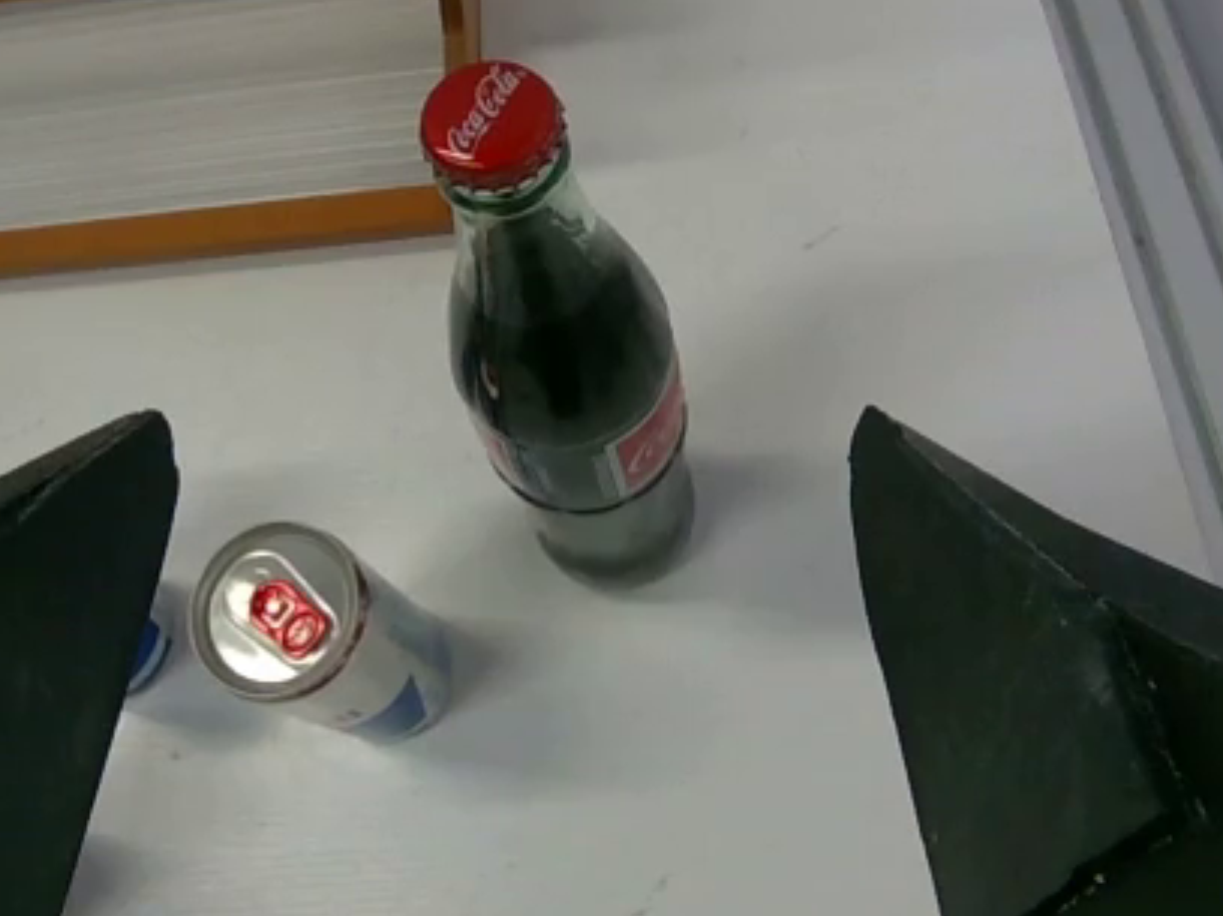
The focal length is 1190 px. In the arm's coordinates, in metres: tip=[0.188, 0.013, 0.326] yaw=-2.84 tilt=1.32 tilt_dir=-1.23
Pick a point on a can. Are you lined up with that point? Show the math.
Can: pixel (298, 626)
Going straight down, the gripper lands at: (667, 721)
Offset right in the image ≈ -0.097 m
Offset up in the image ≈ 0.014 m
Image right, in the arm's axes = (cos(yaw), sin(yaw)) = (cos(-2.84), sin(-2.84)) = (-0.955, -0.297)
Image up, in the arm's axes = (-sin(yaw), cos(yaw)) = (0.297, -0.955)
Move = offset right × image right + offset up × image up = -0.097 × (-0.955, -0.297) + 0.014 × (0.297, -0.955) = (0.097, 0.015) m
Target = tip + move = (0.188, 0.013) + (0.097, 0.015) = (0.285, 0.028) m
Length of the move = √(0.097² + 0.015²) = 0.098 m
Lined up (within 0.02 m)? 0.098 ≥ 0.02, so no
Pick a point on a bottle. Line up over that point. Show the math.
Bottle: pixel (560, 319)
Going straight down, the gripper lands at: (667, 721)
Offset right in the image ≈ -0.010 m
Offset up in the image ≈ 0.069 m
Image right, in the arm's axes = (cos(yaw), sin(yaw)) = (cos(-2.84), sin(-2.84)) = (-0.955, -0.297)
Image up, in the arm's axes = (-sin(yaw), cos(yaw)) = (0.297, -0.955)
Move = offset right × image right + offset up × image up = -0.010 × (-0.955, -0.297) + 0.069 × (0.297, -0.955) = (0.030, -0.063) m
Target = tip + move = (0.188, 0.013) + (0.030, -0.063) = (0.218, -0.050) m
Length of the move = √(0.030² + (-0.063)²) = 0.070 m
Lined up to begin with (within 0.02 m)? 0.070 ≥ 0.02, so no
